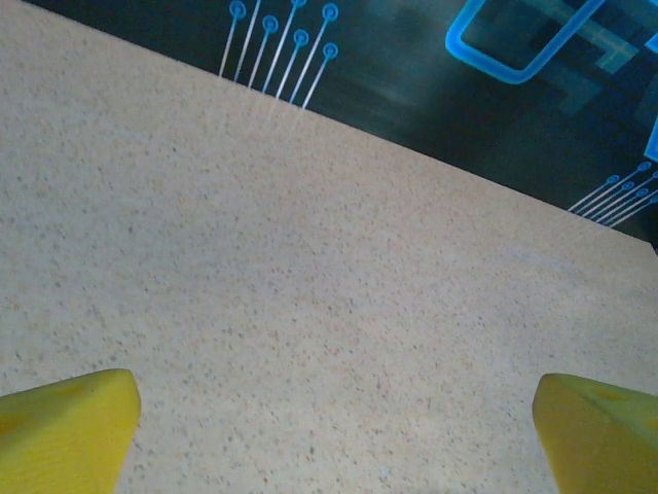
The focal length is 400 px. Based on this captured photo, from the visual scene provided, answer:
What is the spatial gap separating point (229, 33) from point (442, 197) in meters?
0.339

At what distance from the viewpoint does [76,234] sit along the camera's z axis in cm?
31.8

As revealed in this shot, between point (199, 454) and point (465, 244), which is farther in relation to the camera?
point (465, 244)

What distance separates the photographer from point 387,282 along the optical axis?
0.432 m

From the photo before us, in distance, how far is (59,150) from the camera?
34.8 cm

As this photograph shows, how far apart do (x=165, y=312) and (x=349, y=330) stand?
16.5 centimetres

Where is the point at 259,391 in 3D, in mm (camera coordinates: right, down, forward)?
(-55, 115, 315)

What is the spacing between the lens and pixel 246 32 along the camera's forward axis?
1.472ft

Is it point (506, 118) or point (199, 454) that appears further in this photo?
point (506, 118)

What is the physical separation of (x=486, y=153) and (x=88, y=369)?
22.01 inches

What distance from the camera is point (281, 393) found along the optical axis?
1.055ft

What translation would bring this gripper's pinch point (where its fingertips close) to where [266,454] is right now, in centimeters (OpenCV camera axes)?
(-4.7, 11.9, 20.1)

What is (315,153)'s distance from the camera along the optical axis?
1.611 ft

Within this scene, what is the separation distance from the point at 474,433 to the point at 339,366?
150 mm

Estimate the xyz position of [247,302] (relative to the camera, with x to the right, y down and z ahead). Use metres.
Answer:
(-0.072, 0.049, 0.351)

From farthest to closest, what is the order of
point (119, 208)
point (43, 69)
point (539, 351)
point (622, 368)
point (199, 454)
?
1. point (622, 368)
2. point (539, 351)
3. point (43, 69)
4. point (119, 208)
5. point (199, 454)

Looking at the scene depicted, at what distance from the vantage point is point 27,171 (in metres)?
0.326

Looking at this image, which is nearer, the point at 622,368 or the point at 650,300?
the point at 622,368

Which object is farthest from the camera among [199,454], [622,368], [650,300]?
[650,300]

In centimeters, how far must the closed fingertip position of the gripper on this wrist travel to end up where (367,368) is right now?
28.7

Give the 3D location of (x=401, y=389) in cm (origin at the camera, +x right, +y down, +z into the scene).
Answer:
(6.7, 13.3, 37.1)

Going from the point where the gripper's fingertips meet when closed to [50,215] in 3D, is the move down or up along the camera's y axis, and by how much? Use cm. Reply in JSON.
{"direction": "up", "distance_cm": 5.9}

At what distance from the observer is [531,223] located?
24.61 inches

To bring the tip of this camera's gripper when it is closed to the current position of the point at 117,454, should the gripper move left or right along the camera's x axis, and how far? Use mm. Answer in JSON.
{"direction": "left", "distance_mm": 48}

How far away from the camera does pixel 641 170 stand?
2.043 ft

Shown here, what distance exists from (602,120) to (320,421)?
546mm

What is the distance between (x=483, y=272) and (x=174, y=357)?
382 mm
